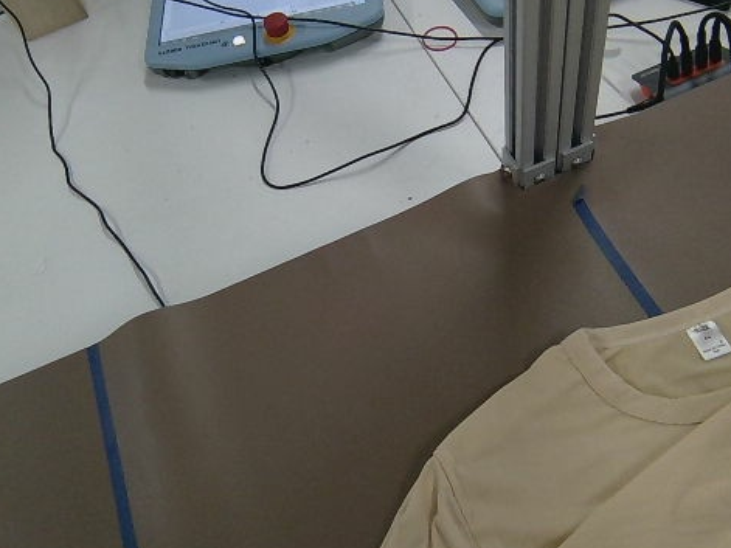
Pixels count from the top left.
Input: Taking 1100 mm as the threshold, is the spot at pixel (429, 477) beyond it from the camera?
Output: no
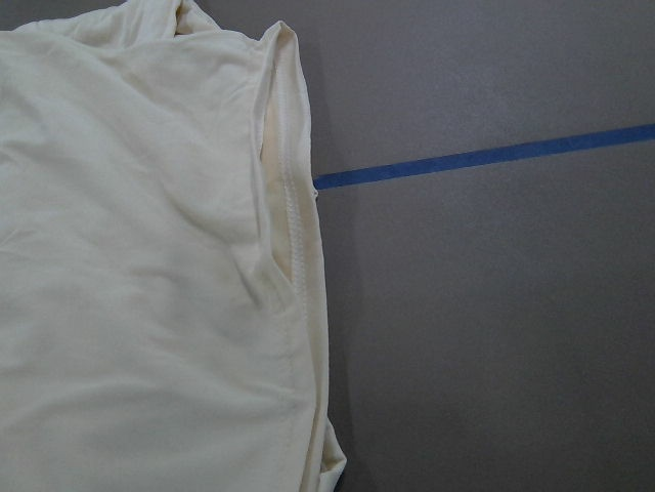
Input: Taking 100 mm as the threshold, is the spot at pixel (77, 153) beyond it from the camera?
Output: yes
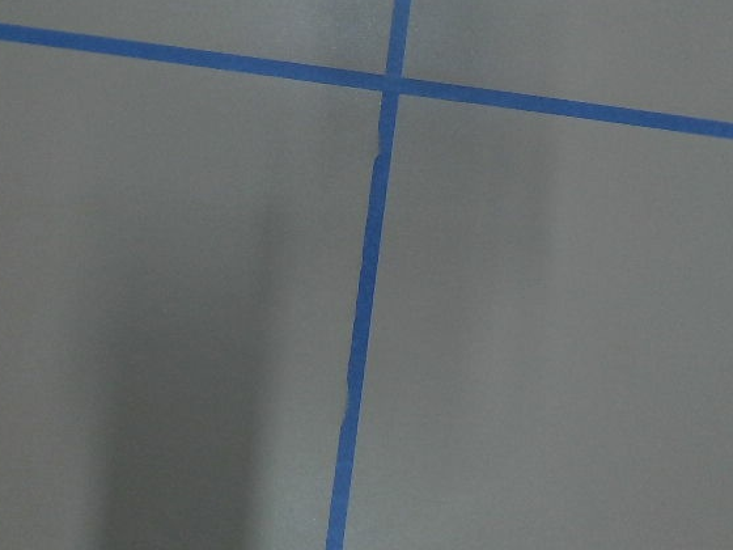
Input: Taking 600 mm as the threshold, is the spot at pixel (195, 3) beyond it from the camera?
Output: no
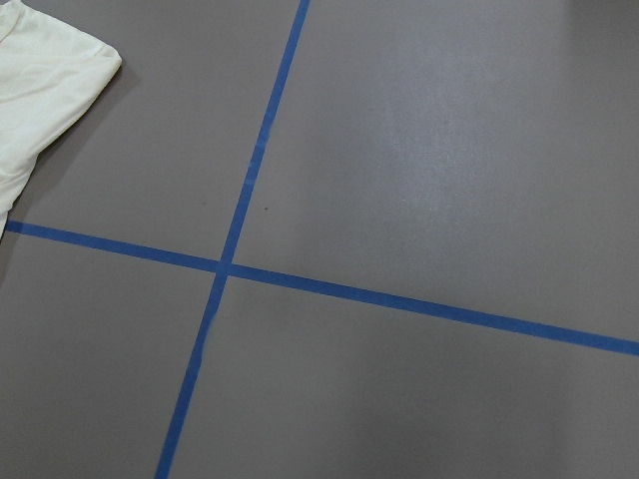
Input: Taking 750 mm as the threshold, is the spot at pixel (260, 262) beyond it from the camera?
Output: no
